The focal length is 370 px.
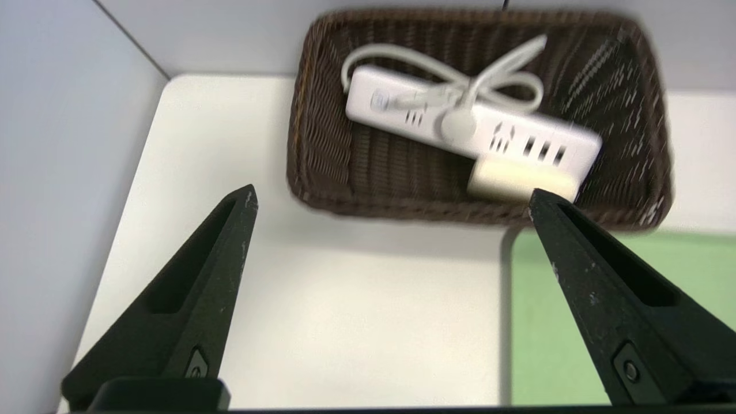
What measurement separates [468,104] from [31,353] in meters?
0.462

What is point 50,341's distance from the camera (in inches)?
14.03

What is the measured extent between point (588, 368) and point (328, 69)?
366mm

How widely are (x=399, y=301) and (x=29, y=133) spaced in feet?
1.194

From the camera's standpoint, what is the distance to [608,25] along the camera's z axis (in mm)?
321

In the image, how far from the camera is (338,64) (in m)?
0.379

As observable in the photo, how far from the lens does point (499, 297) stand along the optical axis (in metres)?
0.356

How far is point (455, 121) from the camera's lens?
34.4cm

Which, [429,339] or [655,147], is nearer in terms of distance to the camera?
[655,147]

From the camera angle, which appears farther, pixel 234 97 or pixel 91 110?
pixel 234 97

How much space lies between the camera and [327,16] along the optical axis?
0.358 metres

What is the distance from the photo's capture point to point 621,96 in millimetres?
330

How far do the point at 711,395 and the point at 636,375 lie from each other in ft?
0.046

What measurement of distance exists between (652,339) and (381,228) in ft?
1.062

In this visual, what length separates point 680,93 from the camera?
1.338 feet

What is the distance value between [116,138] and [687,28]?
0.585 metres

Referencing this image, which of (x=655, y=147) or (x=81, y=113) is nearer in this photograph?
(x=655, y=147)

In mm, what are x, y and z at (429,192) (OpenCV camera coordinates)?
(64, -15, 388)

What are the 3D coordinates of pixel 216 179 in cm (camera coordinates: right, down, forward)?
(-17.7, -3.3, 43.3)

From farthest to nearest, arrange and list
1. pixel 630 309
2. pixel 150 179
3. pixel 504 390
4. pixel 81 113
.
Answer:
pixel 150 179, pixel 81 113, pixel 504 390, pixel 630 309

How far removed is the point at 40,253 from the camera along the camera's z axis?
1.109ft

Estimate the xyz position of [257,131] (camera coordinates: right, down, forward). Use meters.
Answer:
(-0.133, -0.091, 0.449)

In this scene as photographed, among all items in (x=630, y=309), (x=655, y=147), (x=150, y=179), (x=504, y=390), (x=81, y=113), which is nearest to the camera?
(x=630, y=309)
